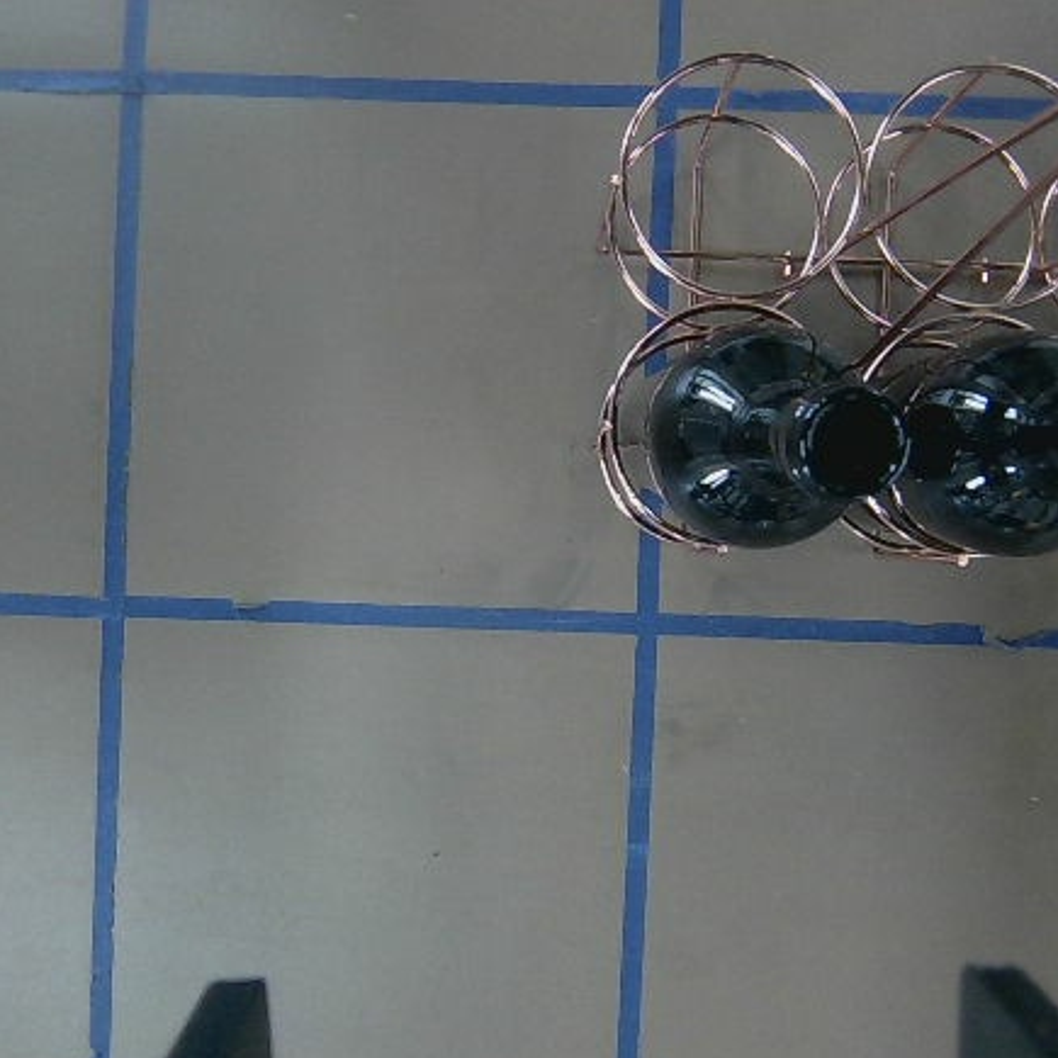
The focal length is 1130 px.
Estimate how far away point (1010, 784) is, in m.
0.518
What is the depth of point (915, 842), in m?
0.519
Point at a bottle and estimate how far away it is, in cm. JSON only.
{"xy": [786, 429], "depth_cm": 27.3}
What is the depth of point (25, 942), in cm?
52.3
